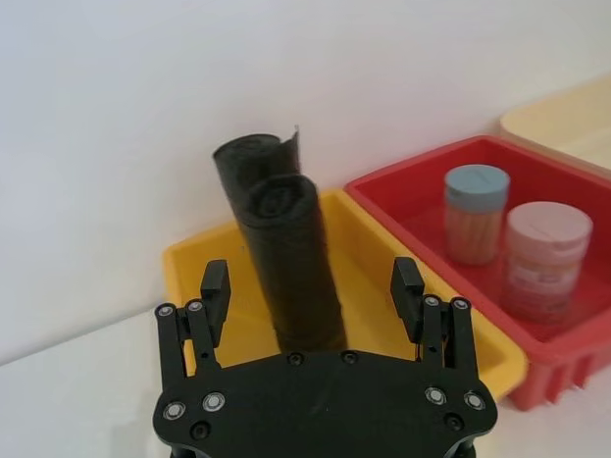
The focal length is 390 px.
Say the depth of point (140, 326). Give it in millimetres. 395 millimetres
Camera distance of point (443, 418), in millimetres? 97 millimetres
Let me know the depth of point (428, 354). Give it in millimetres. 133 millimetres
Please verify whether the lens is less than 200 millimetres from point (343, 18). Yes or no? No
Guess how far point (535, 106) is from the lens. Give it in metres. 0.528 metres
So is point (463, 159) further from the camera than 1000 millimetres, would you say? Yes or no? No
